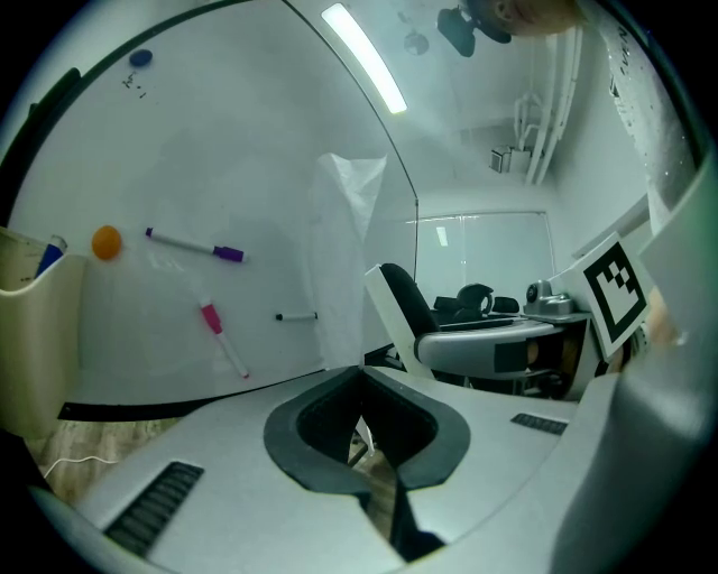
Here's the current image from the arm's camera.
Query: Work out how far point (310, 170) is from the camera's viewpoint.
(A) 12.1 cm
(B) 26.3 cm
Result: B
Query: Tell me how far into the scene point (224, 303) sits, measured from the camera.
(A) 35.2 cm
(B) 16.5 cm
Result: B
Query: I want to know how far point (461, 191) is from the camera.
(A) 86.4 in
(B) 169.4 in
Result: A
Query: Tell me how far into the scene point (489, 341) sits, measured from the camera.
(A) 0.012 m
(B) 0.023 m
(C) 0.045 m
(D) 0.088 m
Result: D
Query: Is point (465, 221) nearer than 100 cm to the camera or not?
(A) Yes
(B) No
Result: B
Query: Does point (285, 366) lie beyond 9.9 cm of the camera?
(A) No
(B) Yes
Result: B
